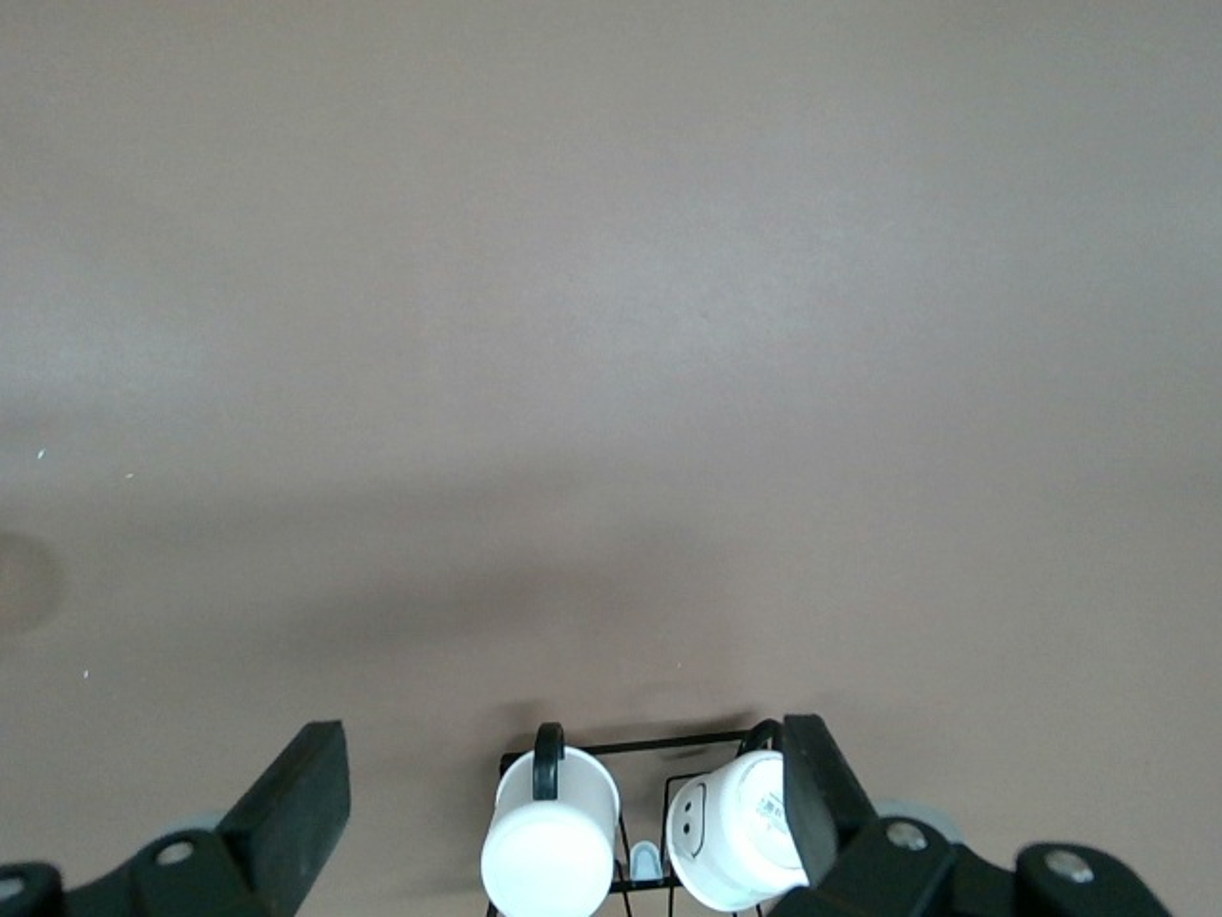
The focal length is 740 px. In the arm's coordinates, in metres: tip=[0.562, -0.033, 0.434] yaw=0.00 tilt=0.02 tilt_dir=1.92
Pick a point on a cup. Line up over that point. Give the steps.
Cup: pixel (548, 849)
Where the gripper would land: (600, 481)
Error right in the image ≈ -0.033 m
Error up in the image ≈ -0.223 m
Image right, in the arm's axes = (cos(yaw), sin(yaw)) = (cos(0.00), sin(0.00)) = (1.000, 0.000)
Image up, in the arm's axes = (-sin(yaw), cos(yaw)) = (0.000, 1.000)
Move = error right * image right + error up * image up = -0.033 * (1.000, 0.000) + (-0.223) * (0.000, 1.000) = (-0.033, -0.223) m
Goal = tip + move = (0.562, -0.033) + (-0.033, -0.223) = (0.529, -0.256) m
Length of the move = sqrt((-0.033)^2 + (-0.223)^2) = 0.225 m
Lined up to begin with (within 0.02 m)? 0.225 >= 0.02, so no
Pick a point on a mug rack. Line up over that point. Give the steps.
Mug rack: pixel (766, 736)
Where the gripper would land: (600, 481)
Error right in the image ≈ 0.127 m
Error up in the image ≈ -0.193 m
Image right, in the arm's axes = (cos(yaw), sin(yaw)) = (cos(0.00), sin(0.00)) = (1.000, 0.000)
Image up, in the arm's axes = (-sin(yaw), cos(yaw)) = (0.000, 1.000)
Move = error right * image right + error up * image up = 0.127 * (1.000, 0.000) + (-0.193) * (0.000, 1.000) = (0.127, -0.193) m
Goal = tip + move = (0.562, -0.033) + (0.127, -0.193) = (0.689, -0.226) m
Length of the move = sqrt(0.127^2 + (-0.193)^2) = 0.231 m
Lined up to begin with (within 0.02 m)? 0.231 >= 0.02, so no
